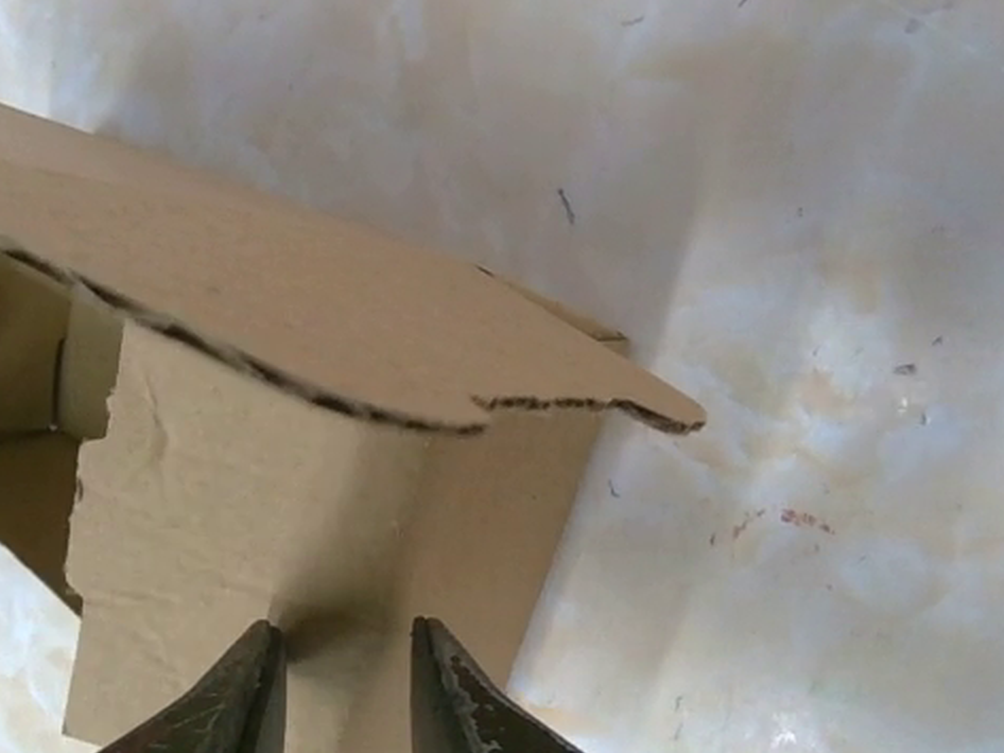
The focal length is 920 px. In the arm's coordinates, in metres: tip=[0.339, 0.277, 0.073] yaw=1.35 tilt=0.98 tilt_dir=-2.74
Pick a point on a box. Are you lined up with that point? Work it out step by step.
Box: pixel (255, 425)
Where the gripper would land if lowered vertically: (347, 637)
Error right in the image ≈ -0.011 m
Error up in the image ≈ 0.033 m
Image right, in the arm's axes = (cos(yaw), sin(yaw)) = (cos(1.35), sin(1.35)) = (0.219, 0.976)
Image up, in the arm's axes = (-sin(yaw), cos(yaw)) = (-0.976, 0.219)
Move = error right × image right + error up × image up = -0.011 × (0.219, 0.976) + 0.033 × (-0.976, 0.219) = (-0.035, -0.004) m
New position = tip + move = (0.339, 0.277) + (-0.035, -0.004) = (0.304, 0.273) m
Distance to move = √((-0.035)² + (-0.004)²) = 0.035 m
Lined up (within 0.02 m)? 0.035 ≥ 0.02, so no
